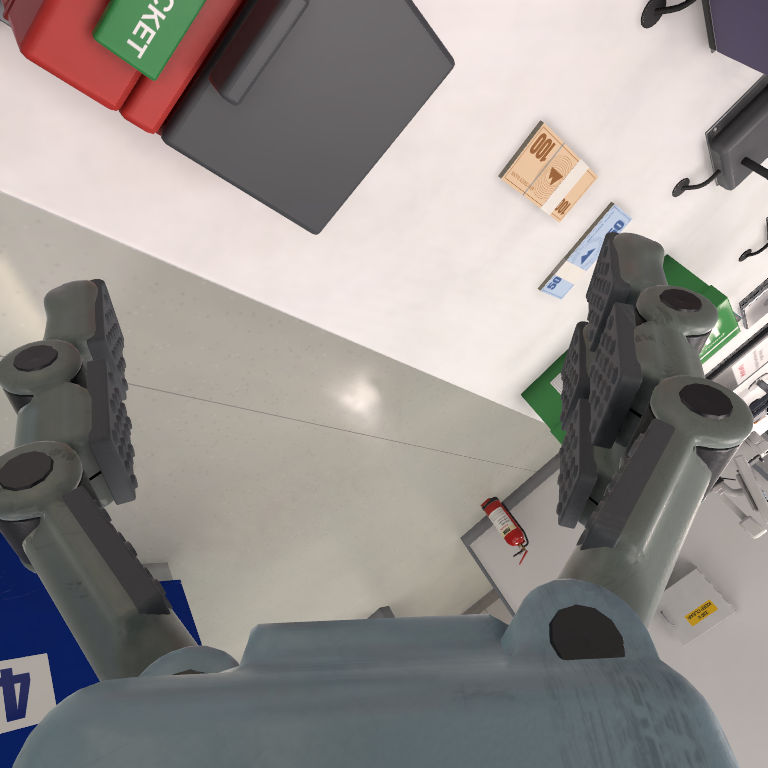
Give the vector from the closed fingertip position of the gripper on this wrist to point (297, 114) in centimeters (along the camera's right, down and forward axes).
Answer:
(-4.1, -13.3, 17.1)

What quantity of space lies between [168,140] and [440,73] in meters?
0.17

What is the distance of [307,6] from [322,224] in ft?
0.45

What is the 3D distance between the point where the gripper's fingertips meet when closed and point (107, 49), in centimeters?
20.4

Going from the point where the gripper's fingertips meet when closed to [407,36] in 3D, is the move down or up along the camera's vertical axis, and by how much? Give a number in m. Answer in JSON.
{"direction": "up", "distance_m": 0.176}

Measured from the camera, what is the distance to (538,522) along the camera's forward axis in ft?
14.56

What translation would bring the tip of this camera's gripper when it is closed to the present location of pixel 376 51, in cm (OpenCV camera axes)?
(0.3, -16.6, 16.8)

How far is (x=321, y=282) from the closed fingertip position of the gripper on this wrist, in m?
0.43

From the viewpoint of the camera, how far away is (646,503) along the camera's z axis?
7.4cm

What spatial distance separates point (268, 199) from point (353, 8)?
11.2 centimetres

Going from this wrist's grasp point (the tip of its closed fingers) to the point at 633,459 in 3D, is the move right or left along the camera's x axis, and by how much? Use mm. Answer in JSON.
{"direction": "right", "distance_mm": 43}

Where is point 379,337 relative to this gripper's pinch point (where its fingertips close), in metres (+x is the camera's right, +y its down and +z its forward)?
(0.002, -0.036, 0.527)

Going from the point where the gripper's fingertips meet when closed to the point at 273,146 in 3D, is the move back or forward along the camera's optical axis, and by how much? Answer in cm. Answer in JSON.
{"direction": "forward", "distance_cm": 17.8}

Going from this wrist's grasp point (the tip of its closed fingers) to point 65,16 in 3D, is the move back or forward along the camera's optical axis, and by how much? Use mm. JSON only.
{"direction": "forward", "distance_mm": 90}

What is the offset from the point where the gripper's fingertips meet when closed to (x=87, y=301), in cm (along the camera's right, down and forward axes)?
(-5.9, 0.1, -1.9)

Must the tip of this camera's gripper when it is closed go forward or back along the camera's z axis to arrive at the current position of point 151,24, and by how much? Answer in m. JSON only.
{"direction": "forward", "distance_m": 0.101}

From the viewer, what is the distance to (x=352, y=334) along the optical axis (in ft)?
2.10

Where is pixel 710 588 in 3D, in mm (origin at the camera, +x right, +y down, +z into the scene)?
(2105, 1318, 3611)

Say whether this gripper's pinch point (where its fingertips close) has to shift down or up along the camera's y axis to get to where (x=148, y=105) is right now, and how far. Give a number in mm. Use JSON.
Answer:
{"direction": "up", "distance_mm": 117}

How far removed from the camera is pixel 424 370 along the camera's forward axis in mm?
777
